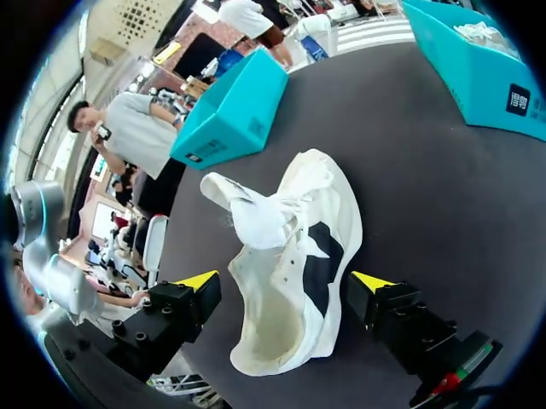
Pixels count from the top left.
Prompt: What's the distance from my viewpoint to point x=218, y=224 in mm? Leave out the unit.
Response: 419

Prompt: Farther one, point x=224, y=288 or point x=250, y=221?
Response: point x=224, y=288

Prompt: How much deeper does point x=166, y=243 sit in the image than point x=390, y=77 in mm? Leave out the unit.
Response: 421

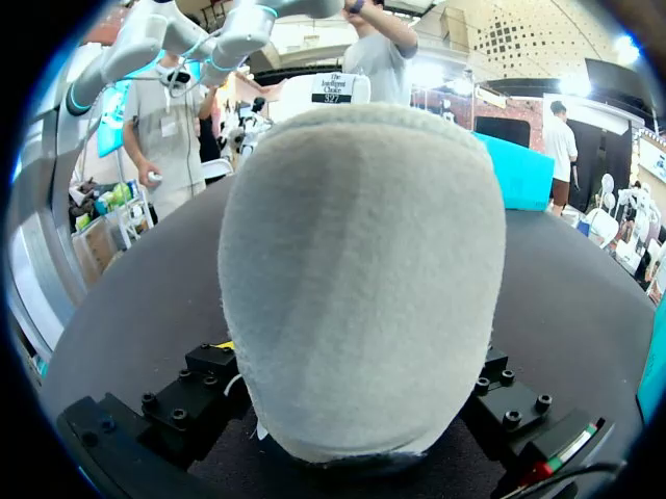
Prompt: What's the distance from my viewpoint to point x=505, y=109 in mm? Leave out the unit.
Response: 3924

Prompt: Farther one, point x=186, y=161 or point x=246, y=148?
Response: point x=246, y=148

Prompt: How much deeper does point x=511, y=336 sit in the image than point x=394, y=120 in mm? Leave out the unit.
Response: 83

